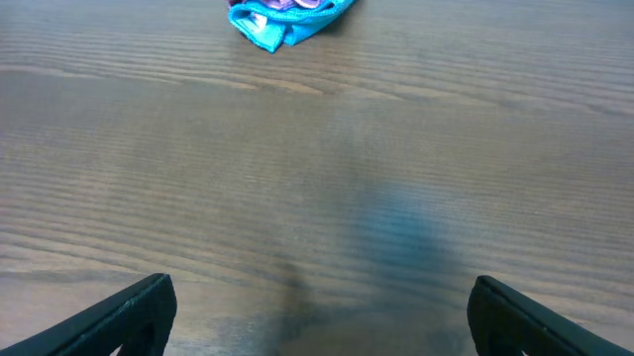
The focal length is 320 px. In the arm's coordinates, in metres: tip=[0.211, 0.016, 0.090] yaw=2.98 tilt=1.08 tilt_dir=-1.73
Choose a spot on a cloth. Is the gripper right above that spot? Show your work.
Cloth: pixel (291, 25)
Going straight down, the gripper lands at: (316, 347)
Error right in the picture ≈ -0.028 m
Error up in the picture ≈ 0.288 m
Picture right, in the arm's axes = (cos(yaw), sin(yaw)) = (cos(2.98), sin(2.98)) = (-0.987, 0.161)
Picture up, in the arm's axes = (-sin(yaw), cos(yaw)) = (-0.161, -0.987)
Move = error right × picture right + error up × picture up = -0.028 × (-0.987, 0.161) + 0.288 × (-0.161, -0.987) = (-0.019, -0.289) m
New position = tip + move = (0.211, 0.016) + (-0.019, -0.289) = (0.192, -0.273) m
Length of the move = √((-0.019)² + (-0.289)²) = 0.290 m
Lined up (within 0.02 m)? 0.290 ≥ 0.02, so no
